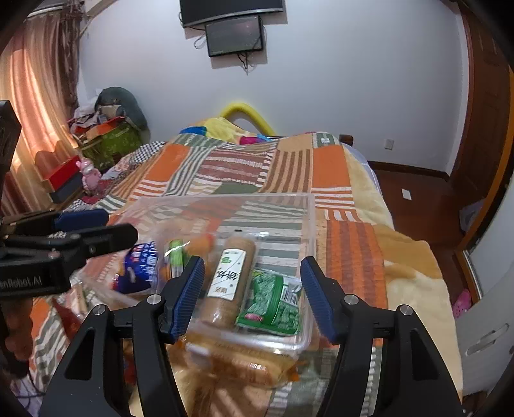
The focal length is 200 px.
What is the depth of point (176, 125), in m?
1.531
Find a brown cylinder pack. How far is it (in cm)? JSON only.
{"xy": [231, 272], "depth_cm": 19.0}
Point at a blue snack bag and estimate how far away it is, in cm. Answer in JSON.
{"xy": [141, 266], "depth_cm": 19.5}
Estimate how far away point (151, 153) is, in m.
0.965
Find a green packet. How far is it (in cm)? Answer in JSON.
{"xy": [273, 298], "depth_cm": 16.3}
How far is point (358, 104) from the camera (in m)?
1.190
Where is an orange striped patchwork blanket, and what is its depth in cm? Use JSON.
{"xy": [289, 166], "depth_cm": 54.9}
